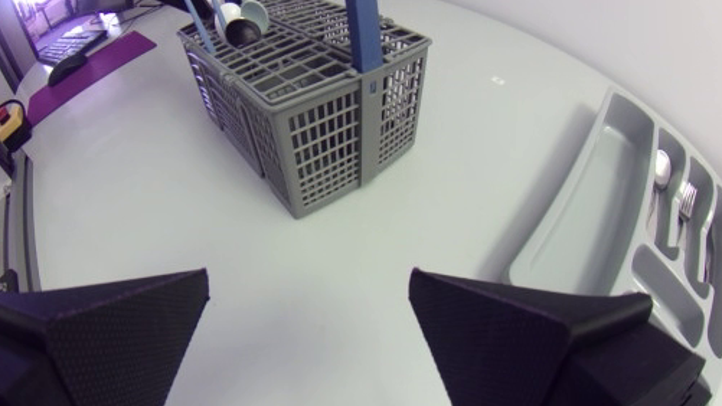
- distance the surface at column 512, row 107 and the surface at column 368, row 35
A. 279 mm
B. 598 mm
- A. 279 mm
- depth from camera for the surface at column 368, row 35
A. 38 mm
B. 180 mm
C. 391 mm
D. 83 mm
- B. 180 mm
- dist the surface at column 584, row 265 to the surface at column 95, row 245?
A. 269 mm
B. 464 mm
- B. 464 mm
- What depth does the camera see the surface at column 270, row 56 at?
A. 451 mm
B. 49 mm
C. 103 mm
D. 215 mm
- D. 215 mm
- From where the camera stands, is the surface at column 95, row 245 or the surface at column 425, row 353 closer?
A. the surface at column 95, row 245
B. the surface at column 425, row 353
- B. the surface at column 425, row 353
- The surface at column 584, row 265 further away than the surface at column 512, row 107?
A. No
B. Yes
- A. No
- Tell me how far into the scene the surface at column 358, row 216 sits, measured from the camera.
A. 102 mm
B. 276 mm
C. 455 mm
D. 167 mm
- B. 276 mm
